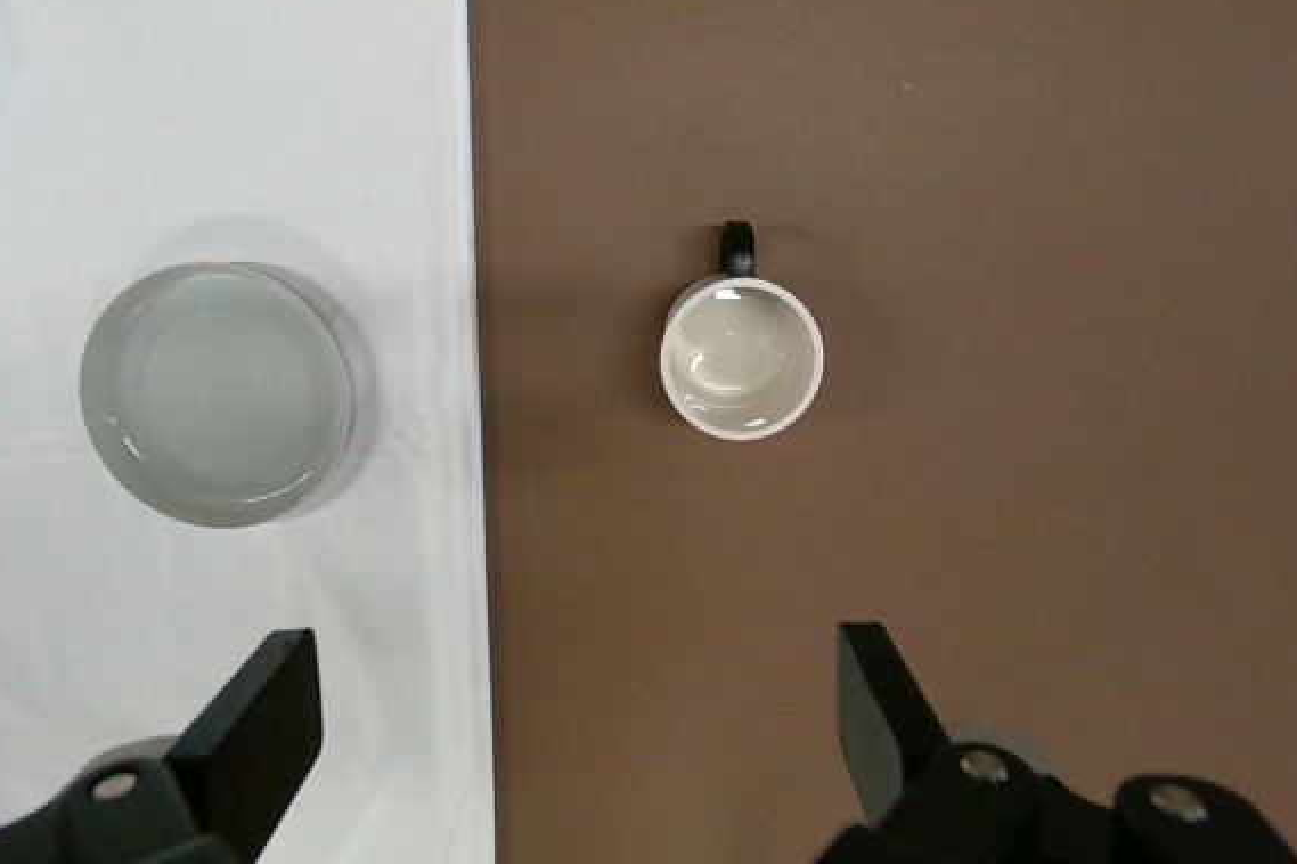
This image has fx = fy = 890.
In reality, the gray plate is 18.5 cm wide.
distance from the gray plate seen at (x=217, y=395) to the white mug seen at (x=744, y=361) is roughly 35.9 cm
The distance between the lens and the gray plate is 60.1 cm.
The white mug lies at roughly 58.7 cm from the camera.
